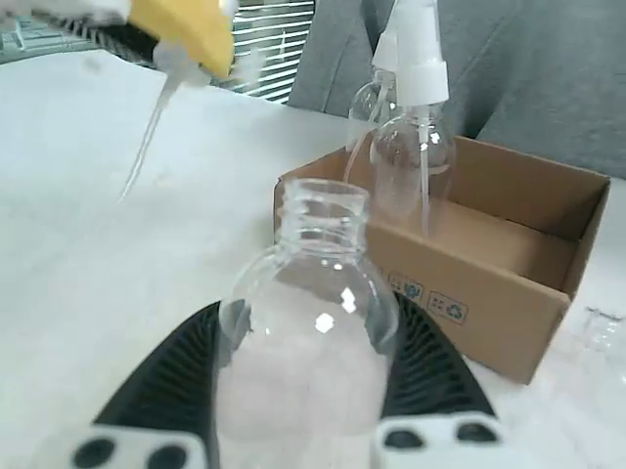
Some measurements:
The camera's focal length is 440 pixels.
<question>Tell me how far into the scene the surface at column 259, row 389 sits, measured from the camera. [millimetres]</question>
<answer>The depth is 106 mm.</answer>
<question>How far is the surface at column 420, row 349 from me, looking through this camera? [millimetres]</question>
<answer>I'd estimate 104 mm.</answer>
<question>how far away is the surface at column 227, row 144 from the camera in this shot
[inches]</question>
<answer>16.9 in, roughly.</answer>
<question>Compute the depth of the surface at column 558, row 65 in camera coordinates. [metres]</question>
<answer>Somewhere near 0.369 m.</answer>
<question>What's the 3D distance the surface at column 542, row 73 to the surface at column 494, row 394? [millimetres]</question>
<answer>Looks like 298 mm.</answer>
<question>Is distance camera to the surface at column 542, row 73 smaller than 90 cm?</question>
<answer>yep</answer>
